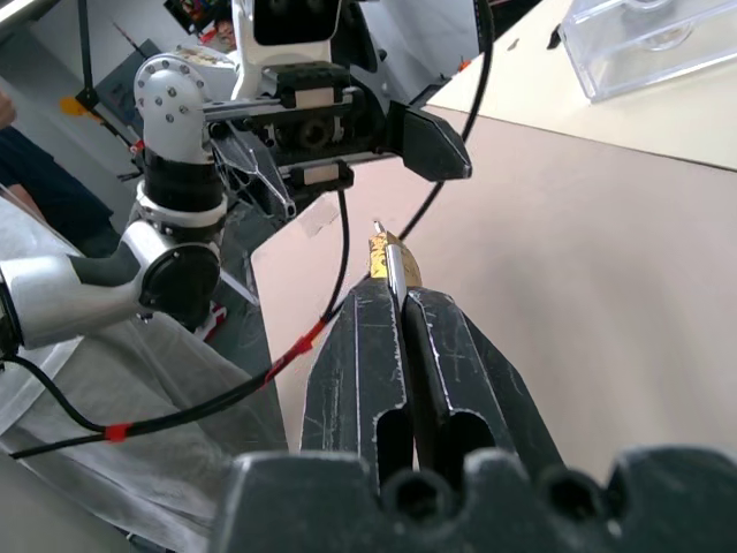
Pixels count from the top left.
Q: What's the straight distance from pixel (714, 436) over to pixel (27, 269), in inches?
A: Straight line: 16.2 in.
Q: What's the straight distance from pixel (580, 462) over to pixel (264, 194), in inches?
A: Straight line: 7.7 in.
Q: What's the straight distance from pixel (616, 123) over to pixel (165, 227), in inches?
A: Straight line: 15.1 in.
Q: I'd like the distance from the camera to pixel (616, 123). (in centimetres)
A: 39.8 cm.
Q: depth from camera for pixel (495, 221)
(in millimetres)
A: 405 mm.
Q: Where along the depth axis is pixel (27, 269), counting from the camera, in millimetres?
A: Maybe 314 mm.
